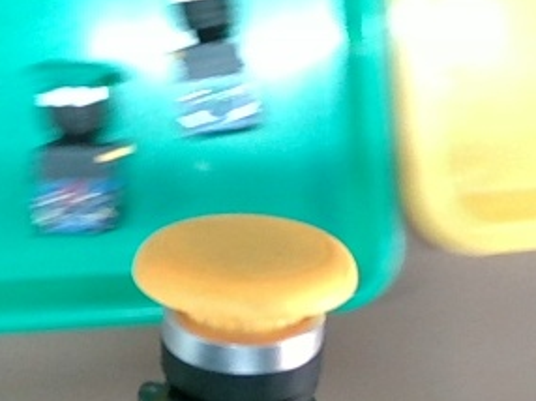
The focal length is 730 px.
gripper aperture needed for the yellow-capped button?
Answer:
Approx. 41 millimetres.
